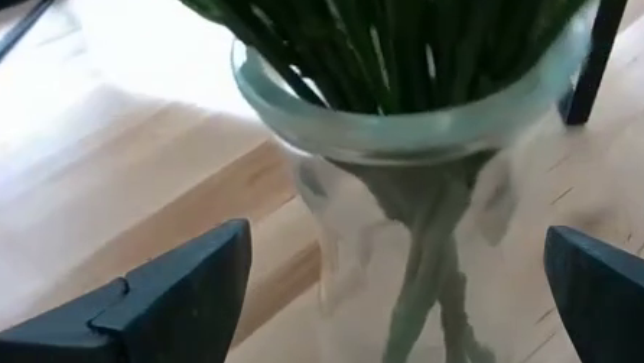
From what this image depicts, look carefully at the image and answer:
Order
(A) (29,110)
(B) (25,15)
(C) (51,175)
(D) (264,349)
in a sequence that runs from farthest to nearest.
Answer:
(B) (25,15) → (A) (29,110) → (C) (51,175) → (D) (264,349)

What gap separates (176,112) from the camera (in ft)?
0.958

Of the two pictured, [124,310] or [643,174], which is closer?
[124,310]

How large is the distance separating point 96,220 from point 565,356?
220 millimetres

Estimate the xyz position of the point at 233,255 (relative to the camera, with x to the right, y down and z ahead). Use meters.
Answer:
(-0.017, 0.015, 0.096)

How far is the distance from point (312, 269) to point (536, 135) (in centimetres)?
13.2

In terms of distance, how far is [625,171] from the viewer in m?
0.206

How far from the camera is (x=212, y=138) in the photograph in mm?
270

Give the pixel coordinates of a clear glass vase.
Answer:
[402,177]

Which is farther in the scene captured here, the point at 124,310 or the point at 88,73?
the point at 88,73

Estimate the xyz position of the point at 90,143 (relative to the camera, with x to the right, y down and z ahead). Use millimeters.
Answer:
(-135, -22, 286)

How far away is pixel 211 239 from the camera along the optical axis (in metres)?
0.096

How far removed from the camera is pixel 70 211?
0.822 feet

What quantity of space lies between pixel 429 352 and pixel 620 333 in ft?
0.332

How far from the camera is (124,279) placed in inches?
3.06

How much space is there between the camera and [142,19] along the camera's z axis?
379mm

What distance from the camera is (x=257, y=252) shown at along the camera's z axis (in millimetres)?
214

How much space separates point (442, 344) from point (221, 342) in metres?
0.106
